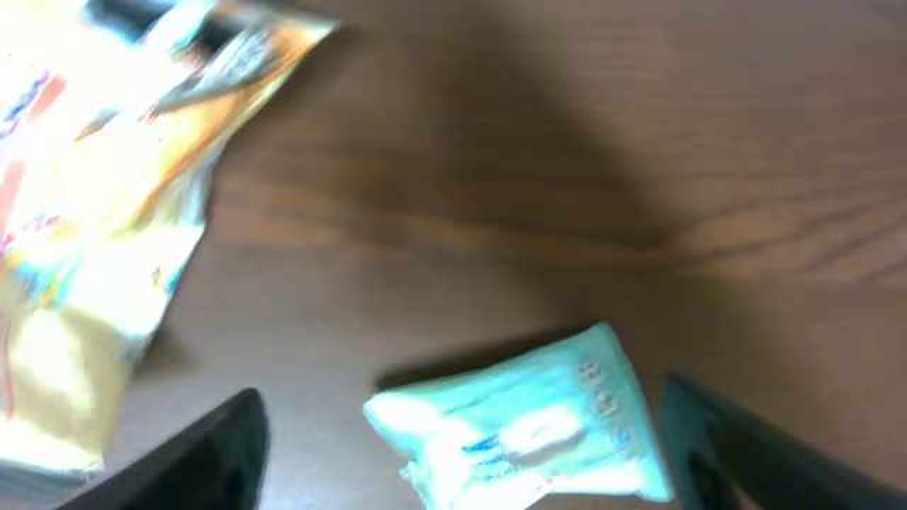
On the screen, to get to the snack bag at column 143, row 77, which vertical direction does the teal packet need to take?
Up
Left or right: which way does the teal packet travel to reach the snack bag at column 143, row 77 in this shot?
Left
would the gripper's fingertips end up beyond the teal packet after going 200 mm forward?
Yes
